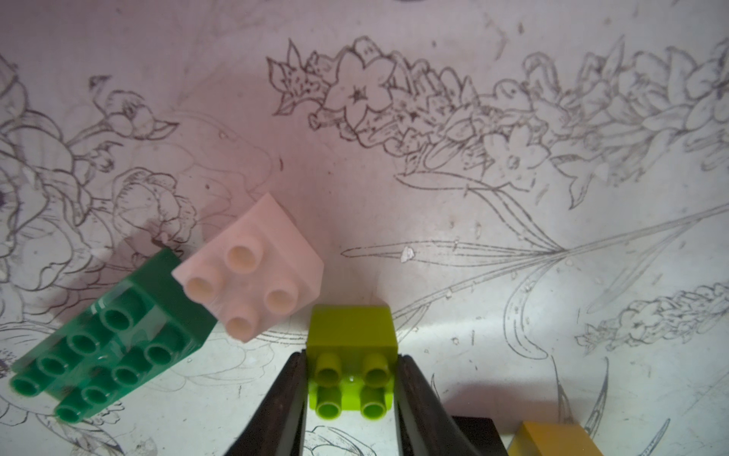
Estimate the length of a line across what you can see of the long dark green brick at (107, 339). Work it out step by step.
True size ≈ 2.9 cm
Endpoints: (85, 310), (141, 385)
Apparent size = √((141 - 85)² + (385 - 310)²) = 94 px
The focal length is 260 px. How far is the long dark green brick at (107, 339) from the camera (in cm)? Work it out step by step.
Depth = focal length × true size / apparent size = 260 × 2.9 / 94 = 8.0 cm
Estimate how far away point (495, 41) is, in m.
0.072
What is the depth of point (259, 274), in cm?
7.6
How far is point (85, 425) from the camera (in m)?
0.130
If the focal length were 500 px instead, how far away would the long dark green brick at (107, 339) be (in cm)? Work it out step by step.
Depth = focal length × true size / apparent size = 500 × 2.9 / 94 = 15.4 cm
